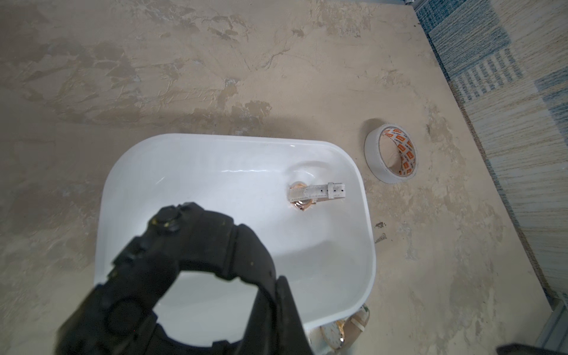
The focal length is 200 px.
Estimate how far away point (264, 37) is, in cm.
30.5
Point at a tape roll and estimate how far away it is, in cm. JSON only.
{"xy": [389, 131], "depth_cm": 33.5}
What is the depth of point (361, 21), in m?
0.40
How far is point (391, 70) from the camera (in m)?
0.40
